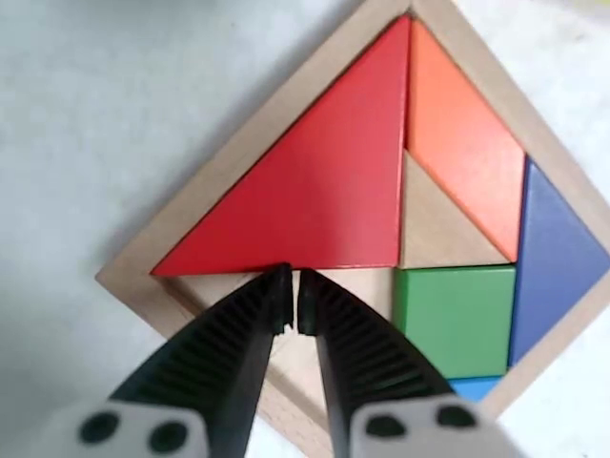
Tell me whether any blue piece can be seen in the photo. Yes, there is.
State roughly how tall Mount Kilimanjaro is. Mount Kilimanjaro rises about 5,895 metres above sea level.
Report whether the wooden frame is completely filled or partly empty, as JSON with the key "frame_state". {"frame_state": "partly empty"}
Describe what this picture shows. A gripper with black ridged fingers is over a wooden tray holding colourful geometric puzzle pieces on a pale surface.
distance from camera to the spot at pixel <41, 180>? 11.7 cm
